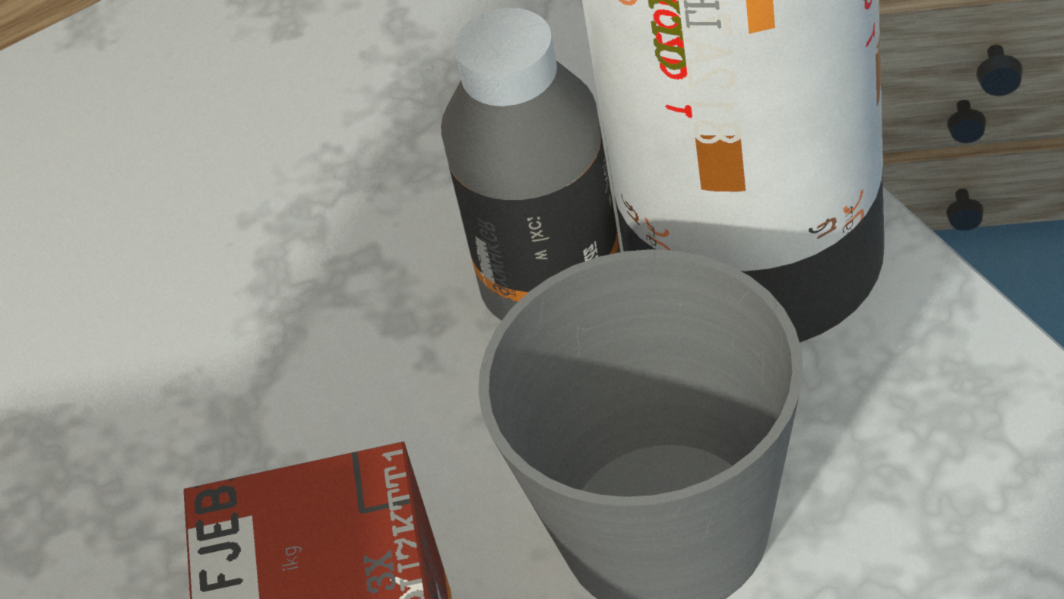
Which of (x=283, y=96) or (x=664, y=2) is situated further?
(x=283, y=96)

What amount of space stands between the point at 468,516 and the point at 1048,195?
40.96 inches

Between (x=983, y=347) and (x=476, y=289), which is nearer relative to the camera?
(x=983, y=347)

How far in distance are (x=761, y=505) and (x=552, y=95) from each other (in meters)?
0.144

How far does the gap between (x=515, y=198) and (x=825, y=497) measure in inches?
5.26

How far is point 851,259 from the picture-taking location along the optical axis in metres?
0.680

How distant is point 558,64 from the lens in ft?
2.175

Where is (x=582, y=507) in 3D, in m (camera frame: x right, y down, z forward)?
(0.014, 0.056, 0.574)

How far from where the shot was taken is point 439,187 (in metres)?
0.764

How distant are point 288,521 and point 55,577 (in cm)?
13.1

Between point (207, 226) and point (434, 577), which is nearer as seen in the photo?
point (434, 577)

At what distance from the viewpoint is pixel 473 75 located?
2.106ft

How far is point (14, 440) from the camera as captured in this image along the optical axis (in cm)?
71.5

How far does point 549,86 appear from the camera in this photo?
0.652 meters

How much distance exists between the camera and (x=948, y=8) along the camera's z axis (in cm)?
127.8

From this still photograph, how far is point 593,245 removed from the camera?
69.2 cm

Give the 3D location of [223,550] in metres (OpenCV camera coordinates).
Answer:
(-0.084, 0.068, 0.576)
